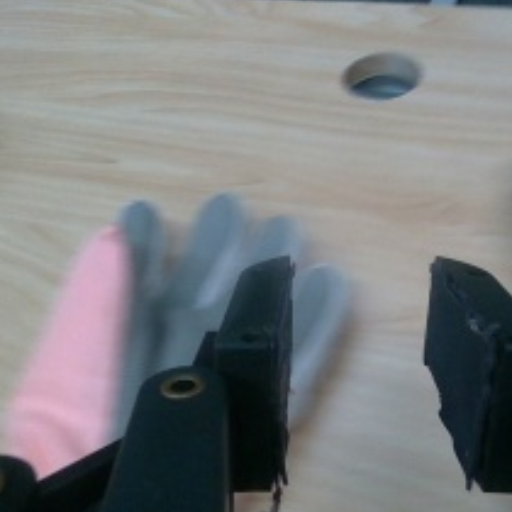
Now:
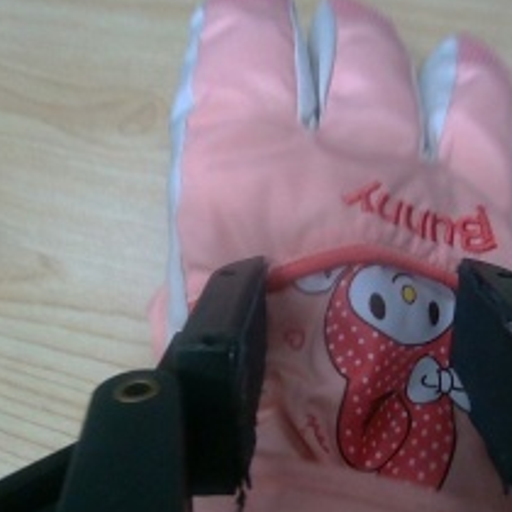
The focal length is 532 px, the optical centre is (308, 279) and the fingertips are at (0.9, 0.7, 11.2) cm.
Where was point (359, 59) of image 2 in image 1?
out of view
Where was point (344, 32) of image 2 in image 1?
out of view
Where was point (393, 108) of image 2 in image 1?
out of view
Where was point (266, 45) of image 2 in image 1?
out of view
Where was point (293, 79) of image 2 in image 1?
out of view
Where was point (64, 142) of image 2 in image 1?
[397, 230]
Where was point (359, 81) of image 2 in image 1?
out of view
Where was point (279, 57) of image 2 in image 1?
out of view
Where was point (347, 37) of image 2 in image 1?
out of view
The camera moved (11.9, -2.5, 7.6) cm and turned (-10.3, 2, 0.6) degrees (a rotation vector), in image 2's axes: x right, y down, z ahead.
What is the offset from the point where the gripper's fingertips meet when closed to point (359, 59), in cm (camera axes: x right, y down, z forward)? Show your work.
Same point in image 1: out of view, so can't triangulate
Depth ≈ 12.2 cm
Right of the camera = (x - centre x) * depth / focal length = (359 - 308) * 12.2 / 532 = 1.2 cm
Down from the camera = (y - centre y) * depth / focal length = (59 - 279) * 12.2 / 532 = -5.0 cm
From the fingertips = (right, down, depth) - fingertips = (1.2, -5.0, 12.2) - (0.9, 0.7, 11.2) = (0.3, -5.7, 1.0) cm
Between the fingers? no
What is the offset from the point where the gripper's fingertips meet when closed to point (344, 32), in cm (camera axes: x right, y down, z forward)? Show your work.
Same point in image 1: out of view, so can't triangulate
Depth ≈ 11.8 cm
Right of the camera = (x - centre x) * depth / focal length = (344 - 308) * 11.8 / 532 = 0.8 cm
Down from the camera = (y - centre y) * depth / focal length = (32 - 279) * 11.8 / 532 = -5.5 cm
From the fingertips = (right, down, depth) - fingertips = (0.8, -5.5, 11.8) - (0.9, 0.7, 11.2) = (-0.1, -6.2, 0.6) cm
Between the fingers? no
